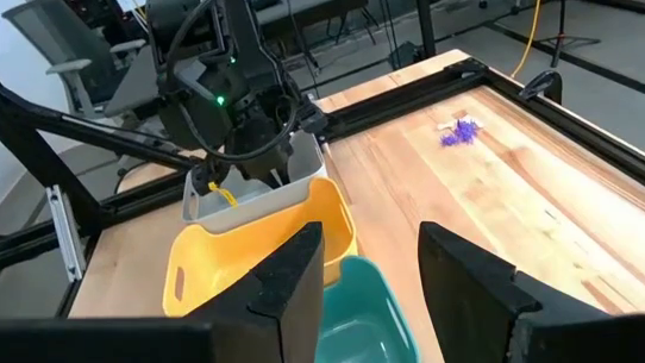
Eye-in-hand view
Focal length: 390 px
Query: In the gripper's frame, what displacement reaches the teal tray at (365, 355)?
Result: 1.3 centimetres right, 23.6 centimetres down and 18.3 centimetres forward
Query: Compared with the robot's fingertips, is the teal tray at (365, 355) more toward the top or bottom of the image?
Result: bottom
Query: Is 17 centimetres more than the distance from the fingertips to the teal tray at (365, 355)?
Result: no
